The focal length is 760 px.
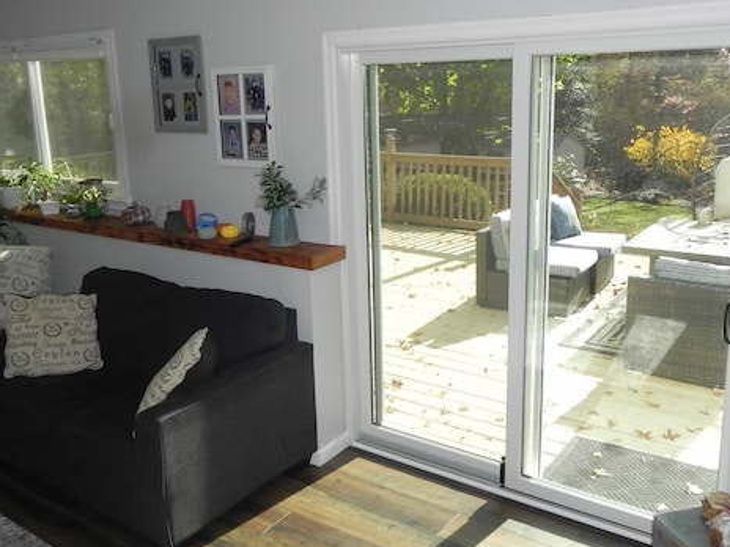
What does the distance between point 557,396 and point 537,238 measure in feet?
2.22

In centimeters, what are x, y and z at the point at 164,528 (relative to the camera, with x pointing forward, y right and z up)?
(288, -76, -97)

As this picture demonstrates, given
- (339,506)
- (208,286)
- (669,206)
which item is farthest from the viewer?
(208,286)

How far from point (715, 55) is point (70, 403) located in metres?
2.83

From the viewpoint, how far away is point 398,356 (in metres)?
3.69

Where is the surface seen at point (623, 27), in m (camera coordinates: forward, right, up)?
(2.56, 0.86, 0.82)

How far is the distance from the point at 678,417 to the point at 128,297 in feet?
8.27

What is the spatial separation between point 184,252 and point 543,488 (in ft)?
6.76

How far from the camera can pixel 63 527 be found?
3114 mm

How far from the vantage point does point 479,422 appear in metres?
3.49

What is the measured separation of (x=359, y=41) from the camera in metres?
3.15

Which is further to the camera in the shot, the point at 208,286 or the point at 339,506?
the point at 208,286

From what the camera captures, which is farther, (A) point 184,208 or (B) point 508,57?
(A) point 184,208

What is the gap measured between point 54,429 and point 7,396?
1.22ft

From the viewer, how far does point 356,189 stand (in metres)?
3.47

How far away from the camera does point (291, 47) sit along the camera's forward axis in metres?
3.36

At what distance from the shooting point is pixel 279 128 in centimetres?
350

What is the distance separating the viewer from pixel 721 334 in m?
2.75

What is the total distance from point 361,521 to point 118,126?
2.50m

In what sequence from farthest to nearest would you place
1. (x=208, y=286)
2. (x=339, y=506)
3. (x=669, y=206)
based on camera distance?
(x=208, y=286) → (x=339, y=506) → (x=669, y=206)

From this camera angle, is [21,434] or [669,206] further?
[21,434]

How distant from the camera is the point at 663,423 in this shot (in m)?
2.98

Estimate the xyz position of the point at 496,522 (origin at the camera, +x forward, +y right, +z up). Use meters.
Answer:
(3.15, 0.53, -1.01)
